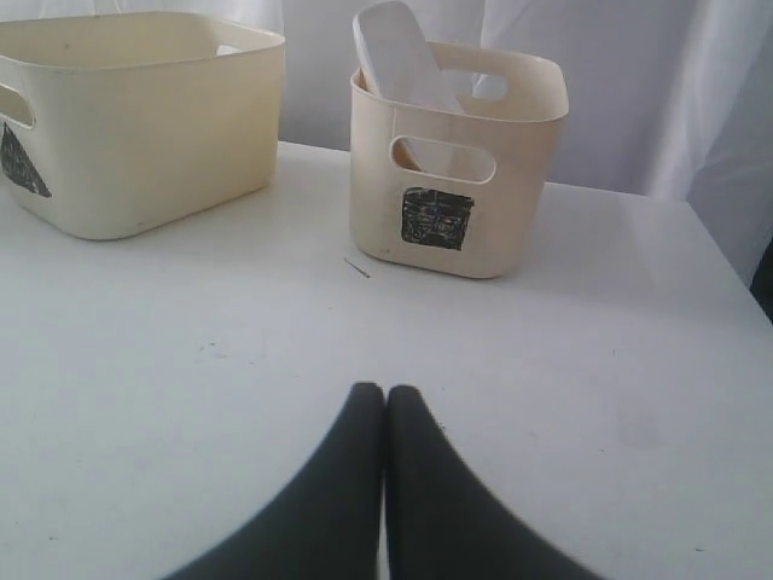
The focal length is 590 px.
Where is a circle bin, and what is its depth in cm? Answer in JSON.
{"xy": [460, 222], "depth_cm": 49.9}
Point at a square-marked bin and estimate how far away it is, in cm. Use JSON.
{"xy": [140, 117], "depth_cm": 47.6}
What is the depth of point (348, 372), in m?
0.41
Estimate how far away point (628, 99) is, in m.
0.76
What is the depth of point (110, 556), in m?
0.29
